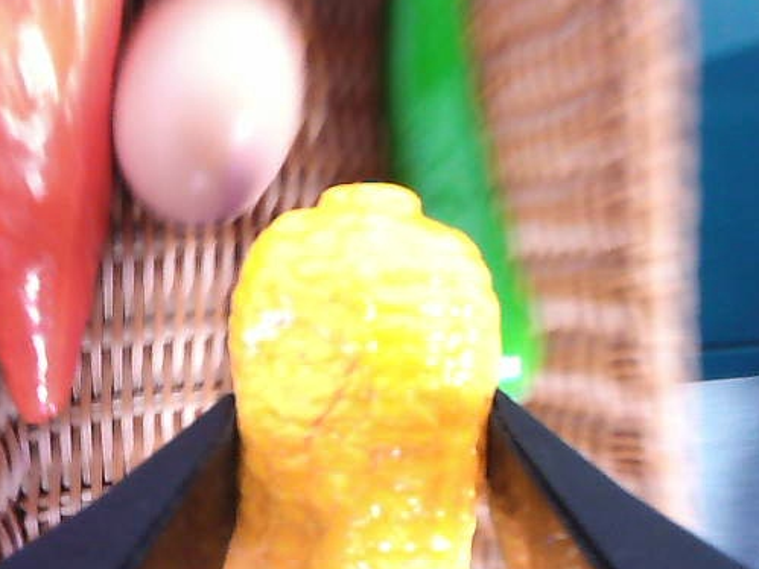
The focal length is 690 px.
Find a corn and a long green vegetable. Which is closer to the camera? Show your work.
Corn: at (359, 394), depth ≈ 9.4 cm
Long green vegetable: at (452, 137), depth ≈ 18.2 cm
Comparison: 9.4 < 18.2
Closer to the camera: corn
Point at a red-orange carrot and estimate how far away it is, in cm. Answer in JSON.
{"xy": [35, 108], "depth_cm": 14.7}
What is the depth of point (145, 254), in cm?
18.5
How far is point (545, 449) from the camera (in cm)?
9.6
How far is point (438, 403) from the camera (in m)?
0.097
